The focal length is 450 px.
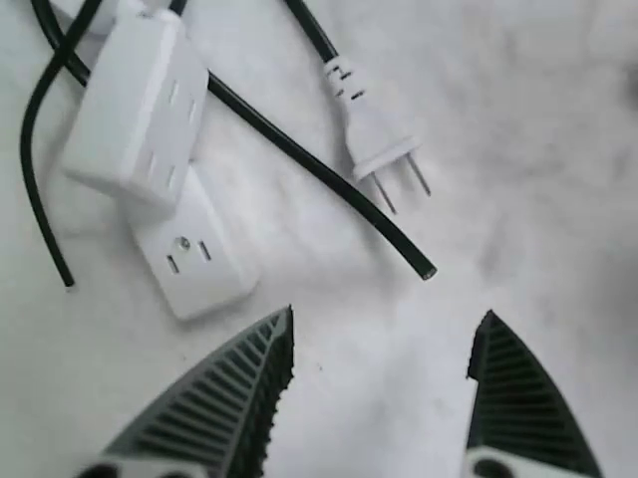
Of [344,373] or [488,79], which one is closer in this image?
[488,79]

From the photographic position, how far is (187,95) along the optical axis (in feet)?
0.421

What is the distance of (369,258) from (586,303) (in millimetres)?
73

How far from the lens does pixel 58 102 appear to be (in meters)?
0.166

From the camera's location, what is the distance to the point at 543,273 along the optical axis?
0.491 feet

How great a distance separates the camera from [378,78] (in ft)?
0.482

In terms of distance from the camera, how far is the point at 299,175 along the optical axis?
15.7 centimetres

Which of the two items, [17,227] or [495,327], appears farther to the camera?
[17,227]

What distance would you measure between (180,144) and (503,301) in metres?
0.115

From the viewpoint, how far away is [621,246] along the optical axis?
14.5cm

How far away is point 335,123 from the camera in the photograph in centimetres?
15.2

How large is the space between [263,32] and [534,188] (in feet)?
0.337

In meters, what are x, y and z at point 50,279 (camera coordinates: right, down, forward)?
(-0.108, 0.016, 0.180)

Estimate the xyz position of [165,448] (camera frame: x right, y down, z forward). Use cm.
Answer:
(-2.7, 3.7, 8.0)

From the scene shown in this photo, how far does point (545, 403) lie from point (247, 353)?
6.3 centimetres

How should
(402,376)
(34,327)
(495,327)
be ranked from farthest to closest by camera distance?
(34,327) > (402,376) > (495,327)

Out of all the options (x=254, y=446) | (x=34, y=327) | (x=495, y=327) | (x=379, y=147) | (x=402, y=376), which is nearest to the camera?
(x=254, y=446)

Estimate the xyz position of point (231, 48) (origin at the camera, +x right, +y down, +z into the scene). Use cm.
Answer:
(-3.0, -6.5, 15.3)

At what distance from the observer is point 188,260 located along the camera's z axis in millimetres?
146

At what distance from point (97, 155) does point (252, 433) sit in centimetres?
7.7

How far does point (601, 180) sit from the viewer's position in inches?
5.60
